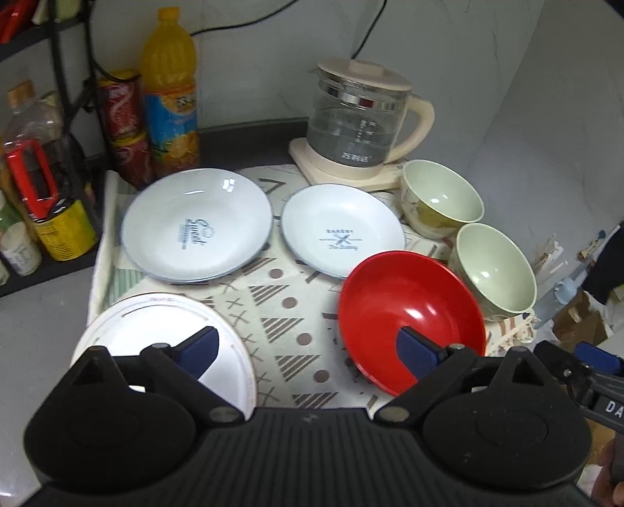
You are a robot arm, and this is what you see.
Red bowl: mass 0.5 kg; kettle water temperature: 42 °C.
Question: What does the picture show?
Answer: A black gripper is held over a counter where plates and bowls sit on a patterned cloth, with a glass kettle and bottles behind them.

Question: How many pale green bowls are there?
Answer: Two

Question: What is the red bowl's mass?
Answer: 0.5 kg

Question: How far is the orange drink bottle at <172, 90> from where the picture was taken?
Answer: about 0.300 m

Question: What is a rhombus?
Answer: A rhombus is a four-sided shape whose sides are all the same length.

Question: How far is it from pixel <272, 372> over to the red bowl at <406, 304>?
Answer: about 0.167 m

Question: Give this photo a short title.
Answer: Dishes on a Patterned Cloth

